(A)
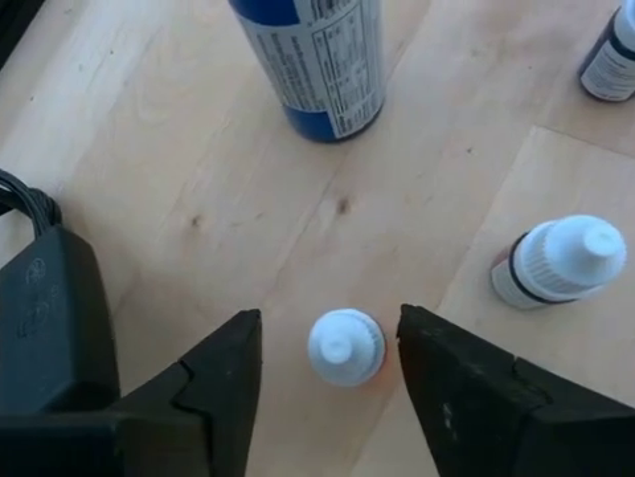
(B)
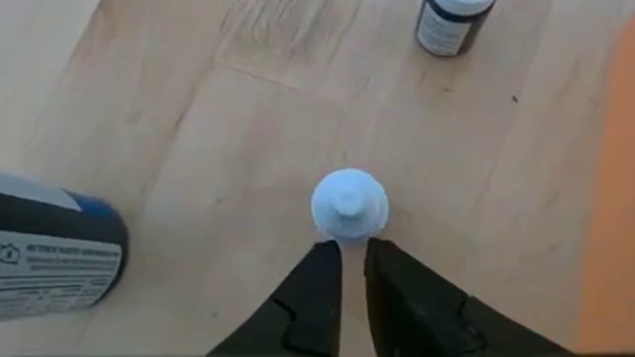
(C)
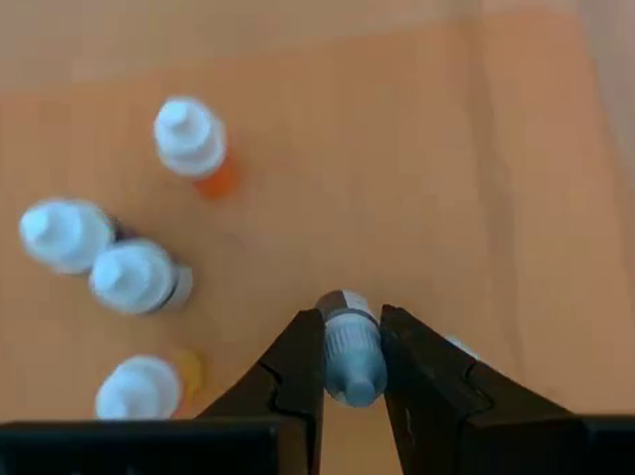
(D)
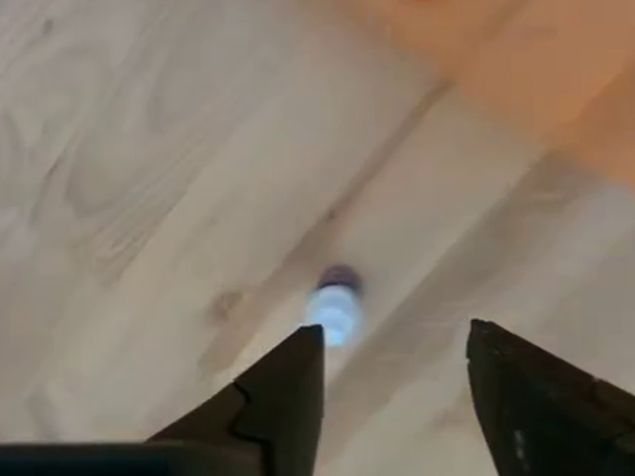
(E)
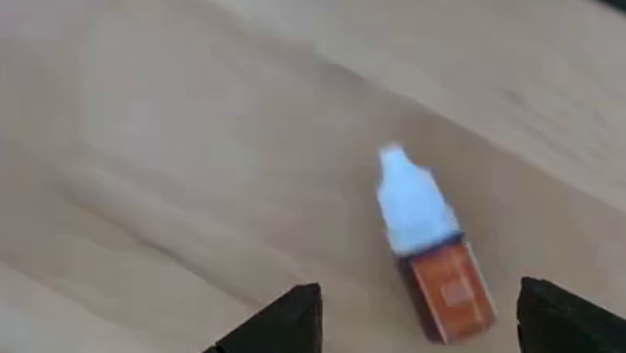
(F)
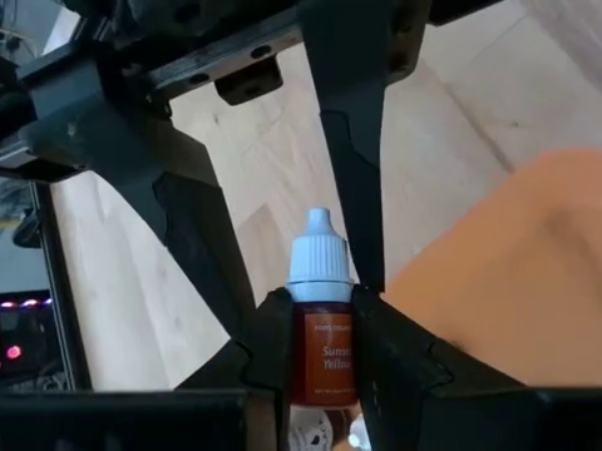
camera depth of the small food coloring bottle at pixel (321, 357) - 90 mm
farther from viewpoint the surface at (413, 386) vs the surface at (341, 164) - the surface at (341, 164)
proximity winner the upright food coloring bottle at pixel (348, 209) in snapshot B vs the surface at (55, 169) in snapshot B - the upright food coloring bottle at pixel (348, 209) in snapshot B
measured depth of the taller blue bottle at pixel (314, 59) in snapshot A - 101 mm
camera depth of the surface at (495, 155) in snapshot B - 137 mm
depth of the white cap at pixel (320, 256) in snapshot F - 101 mm
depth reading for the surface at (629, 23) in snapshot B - 141 mm
